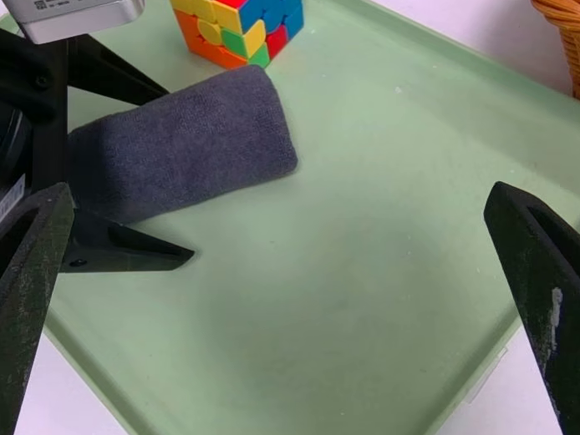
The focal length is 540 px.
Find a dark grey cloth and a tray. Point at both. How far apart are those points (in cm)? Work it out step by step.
Dark grey cloth: at (168, 154), depth ≈ 26.6 cm
Tray: at (282, 361), depth ≈ 25.1 cm
Offset in the image plane ≈ 11.2 cm
Depth offset = 26.6 - 25.1 = 1.5 cm
Total distance = √(offset in the image plane² + depth offset²) = √(11.2² + 1.5²) = 11.3 cm
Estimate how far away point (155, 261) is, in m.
0.25
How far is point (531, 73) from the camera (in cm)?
30.2
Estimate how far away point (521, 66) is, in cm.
30.5
